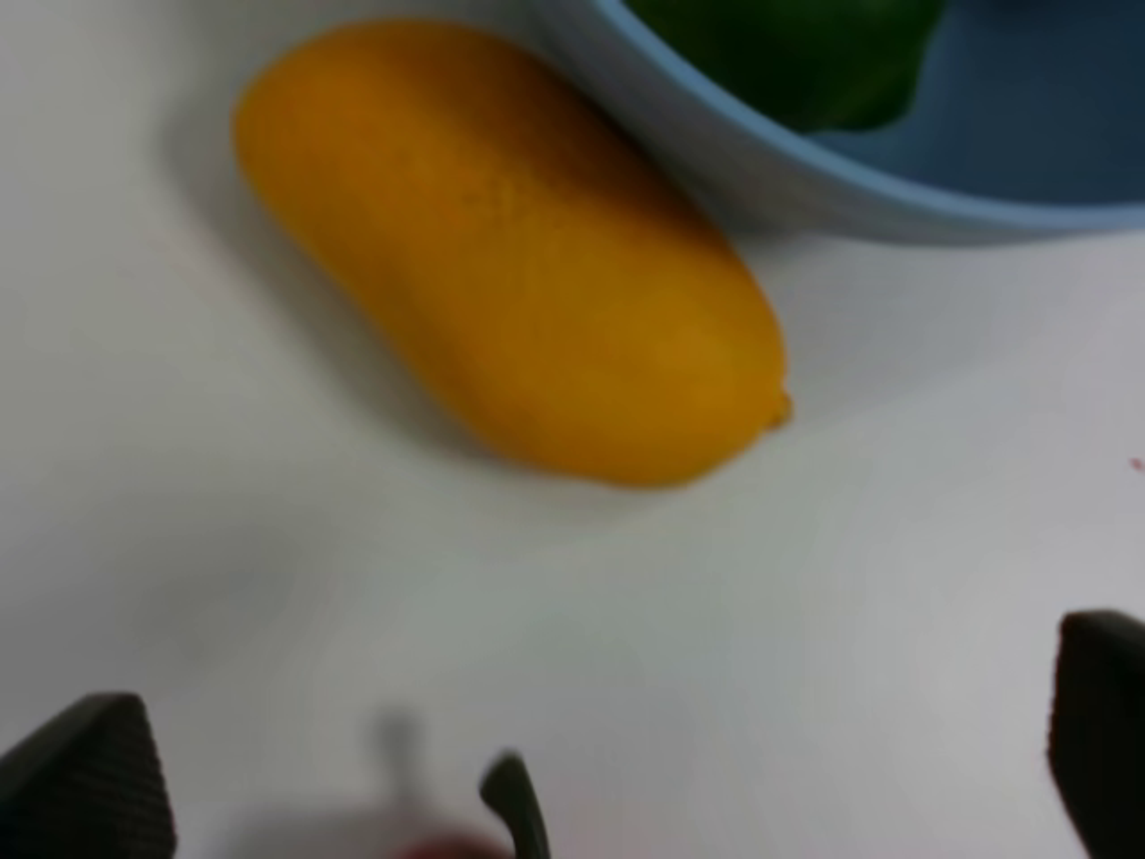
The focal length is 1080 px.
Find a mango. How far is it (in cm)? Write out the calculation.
Pixel: (510, 249)
Endpoints: (304, 43), (724, 463)
Size in pixels = √((724 − 304)² + (463 − 43)²) = 594 px
Real size ≈ 10.2 cm
Distance from the camera = focal length × real size ÷ size in pixels = 1080 × 10.2 ÷ 594 = 18.5 cm
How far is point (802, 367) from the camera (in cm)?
22.4
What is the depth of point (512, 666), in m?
0.202
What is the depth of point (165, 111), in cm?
20.7
